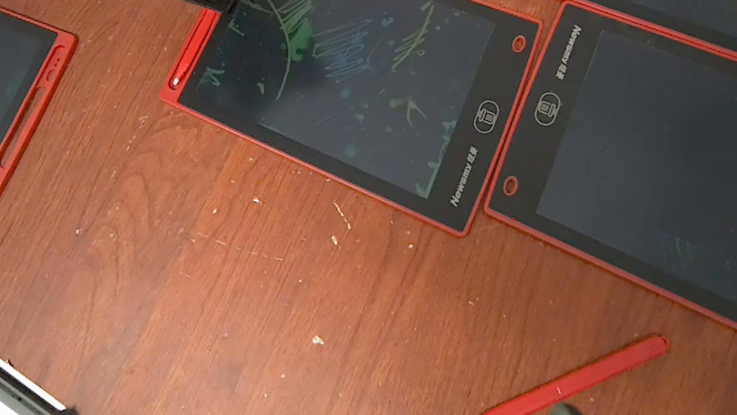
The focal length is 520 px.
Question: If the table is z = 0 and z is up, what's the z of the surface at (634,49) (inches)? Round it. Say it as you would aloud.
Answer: zero inches

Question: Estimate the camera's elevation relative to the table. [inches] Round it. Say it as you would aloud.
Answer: thirteen inches

